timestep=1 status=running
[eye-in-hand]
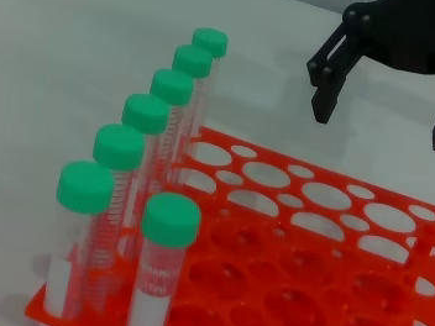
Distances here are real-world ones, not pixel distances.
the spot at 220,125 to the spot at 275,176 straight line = 13.8cm
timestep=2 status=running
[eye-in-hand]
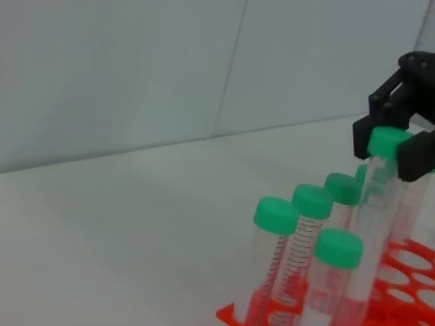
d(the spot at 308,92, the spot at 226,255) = 37.9cm
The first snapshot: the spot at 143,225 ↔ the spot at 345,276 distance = 14.3cm
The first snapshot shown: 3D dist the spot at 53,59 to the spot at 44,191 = 19.2cm
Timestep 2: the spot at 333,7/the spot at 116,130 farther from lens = the spot at 333,7
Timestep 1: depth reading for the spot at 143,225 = 26.9cm
